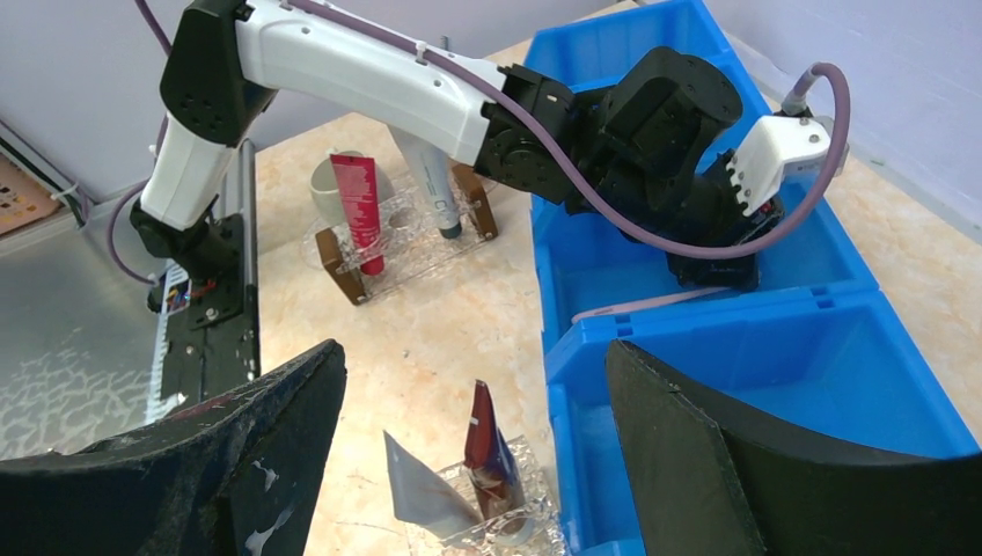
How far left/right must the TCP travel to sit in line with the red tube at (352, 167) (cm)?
13.2 cm to the left
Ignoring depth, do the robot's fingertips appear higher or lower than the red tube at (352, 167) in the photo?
Lower
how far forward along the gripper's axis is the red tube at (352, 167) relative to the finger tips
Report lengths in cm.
About 32.3 cm
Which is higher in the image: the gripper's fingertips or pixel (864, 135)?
Pixel (864, 135)
